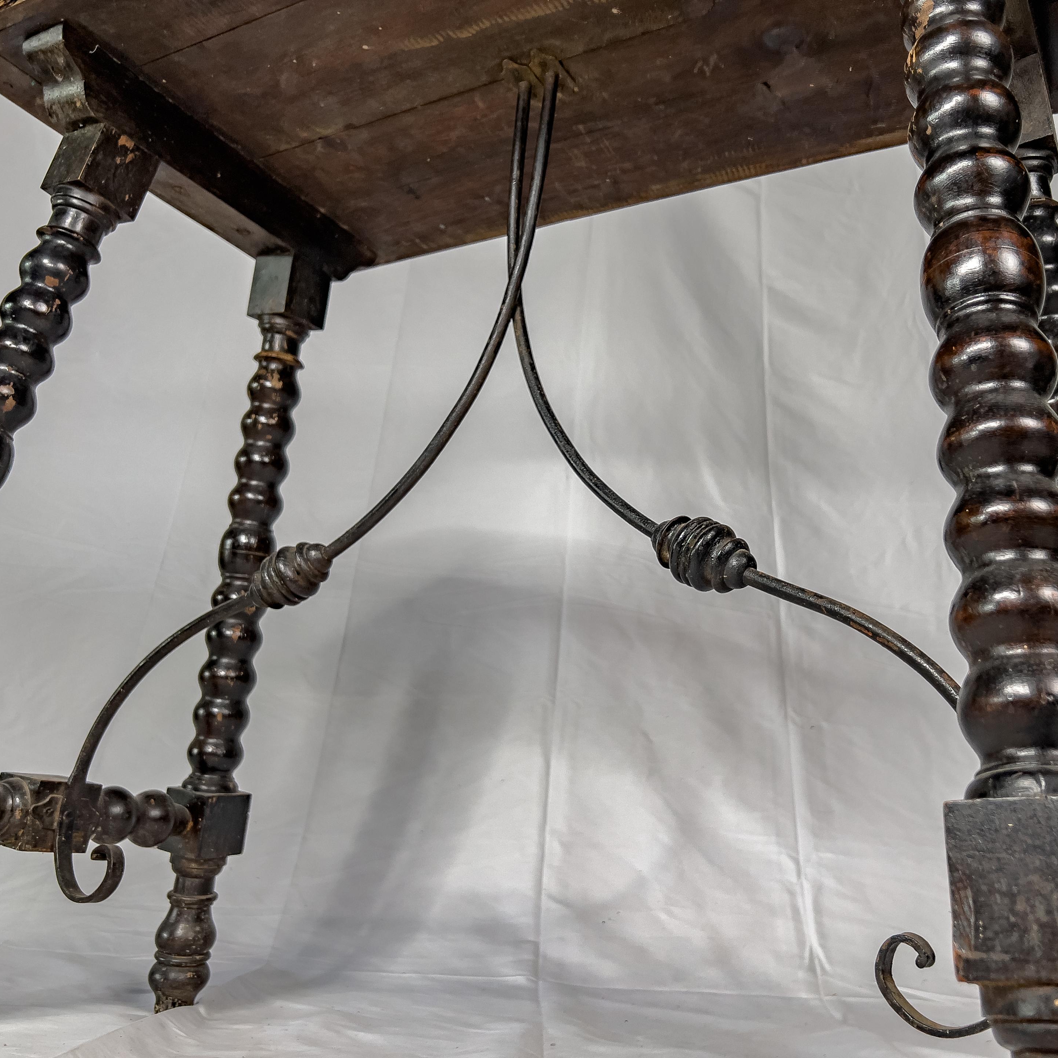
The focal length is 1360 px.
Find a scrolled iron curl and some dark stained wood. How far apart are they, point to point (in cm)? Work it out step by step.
Scrolled iron curl: at (310, 557), depth: about 104.4 cm
Dark stained wood: at (184, 150), depth: about 109.3 cm
Gap across the image: about 34.5 cm
Depth gap = 109.3 - 104.4 = 4.9 cm
Distance = sqrt(gap across the image^2 + depth gap^2) = sqrt(34.5^2 + 4.9^2) = 34.8 cm
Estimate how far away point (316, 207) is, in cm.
123.0
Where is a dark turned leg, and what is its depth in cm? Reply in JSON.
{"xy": [239, 641], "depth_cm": 119.5}
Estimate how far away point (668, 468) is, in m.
1.566
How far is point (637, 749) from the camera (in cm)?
144.4
